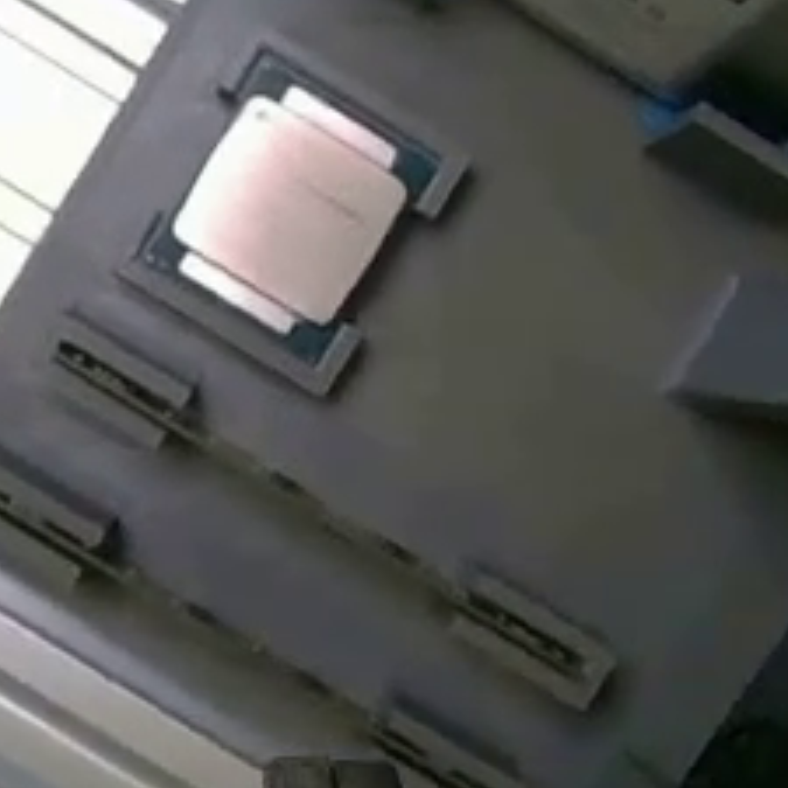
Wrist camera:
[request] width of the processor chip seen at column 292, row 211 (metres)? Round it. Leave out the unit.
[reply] 0.04
